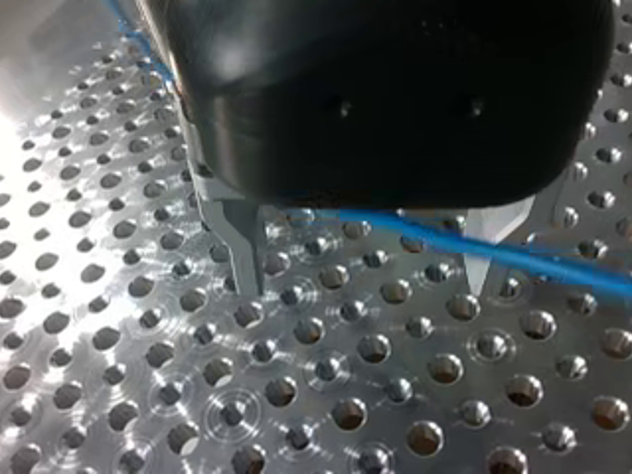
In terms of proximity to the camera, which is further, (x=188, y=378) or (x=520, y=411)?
(x=188, y=378)

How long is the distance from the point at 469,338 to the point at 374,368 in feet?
0.09

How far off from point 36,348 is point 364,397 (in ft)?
0.34

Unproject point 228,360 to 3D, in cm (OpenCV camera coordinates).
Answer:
(-2.6, 3.6, 17.4)

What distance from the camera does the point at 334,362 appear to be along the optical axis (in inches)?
6.59

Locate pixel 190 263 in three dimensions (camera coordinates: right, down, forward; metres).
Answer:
(-0.042, 0.009, 0.200)

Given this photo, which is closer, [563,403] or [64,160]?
[563,403]

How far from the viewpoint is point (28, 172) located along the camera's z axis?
9.67 inches

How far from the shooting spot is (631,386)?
0.15 metres

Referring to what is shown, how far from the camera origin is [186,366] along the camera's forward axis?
17.5 centimetres

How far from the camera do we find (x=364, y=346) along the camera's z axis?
0.17 m

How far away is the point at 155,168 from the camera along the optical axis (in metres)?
0.23

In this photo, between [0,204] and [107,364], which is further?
[0,204]

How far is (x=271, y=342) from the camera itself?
0.17m

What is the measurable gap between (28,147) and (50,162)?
0.02 m

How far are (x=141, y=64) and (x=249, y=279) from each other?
16.3cm

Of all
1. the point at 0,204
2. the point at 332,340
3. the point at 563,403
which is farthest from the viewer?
the point at 0,204

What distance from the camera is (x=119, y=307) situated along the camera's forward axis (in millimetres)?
194

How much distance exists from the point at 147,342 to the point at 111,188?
75 millimetres

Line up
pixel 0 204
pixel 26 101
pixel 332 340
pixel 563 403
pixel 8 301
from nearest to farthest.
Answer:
pixel 563 403 < pixel 332 340 < pixel 8 301 < pixel 0 204 < pixel 26 101

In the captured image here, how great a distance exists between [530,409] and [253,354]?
0.08 meters

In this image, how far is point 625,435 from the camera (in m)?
0.14

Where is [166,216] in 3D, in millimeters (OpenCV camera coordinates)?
(-54, -7, 216)
